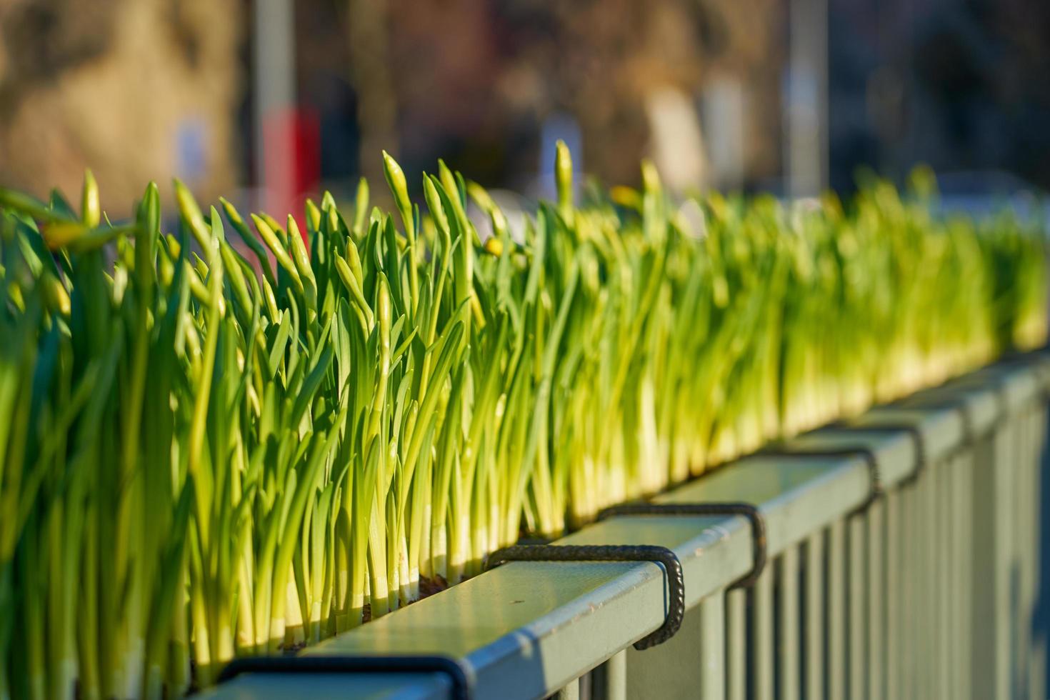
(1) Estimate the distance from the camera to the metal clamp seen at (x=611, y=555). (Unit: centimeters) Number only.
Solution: 103.9
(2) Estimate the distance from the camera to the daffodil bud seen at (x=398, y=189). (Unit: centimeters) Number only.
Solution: 108.4
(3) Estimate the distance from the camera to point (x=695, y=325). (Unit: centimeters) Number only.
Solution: 134.0
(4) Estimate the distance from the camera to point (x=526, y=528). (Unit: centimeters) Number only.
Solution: 117.4
